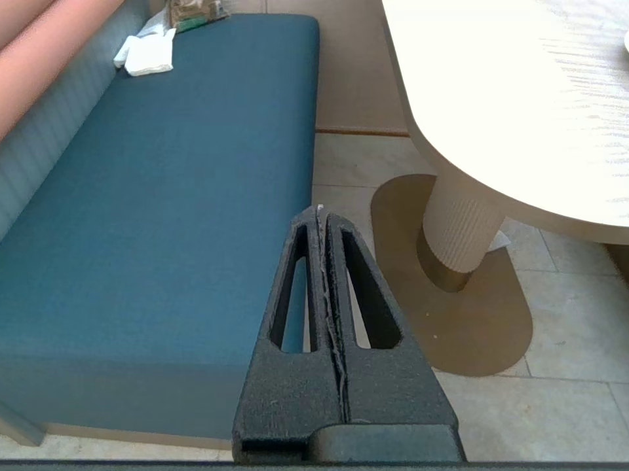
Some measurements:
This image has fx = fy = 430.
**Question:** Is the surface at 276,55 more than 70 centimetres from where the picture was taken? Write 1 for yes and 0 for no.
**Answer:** 1

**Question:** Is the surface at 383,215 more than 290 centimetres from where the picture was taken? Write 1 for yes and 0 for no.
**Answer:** 0

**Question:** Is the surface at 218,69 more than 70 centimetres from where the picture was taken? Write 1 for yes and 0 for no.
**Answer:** 1

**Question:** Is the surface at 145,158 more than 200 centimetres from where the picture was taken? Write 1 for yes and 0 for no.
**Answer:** 0

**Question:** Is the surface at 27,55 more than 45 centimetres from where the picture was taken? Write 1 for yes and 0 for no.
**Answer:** 1

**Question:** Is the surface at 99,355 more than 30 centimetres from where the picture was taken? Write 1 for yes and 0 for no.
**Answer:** 1

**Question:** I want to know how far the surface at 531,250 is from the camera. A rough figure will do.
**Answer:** 137 centimetres.

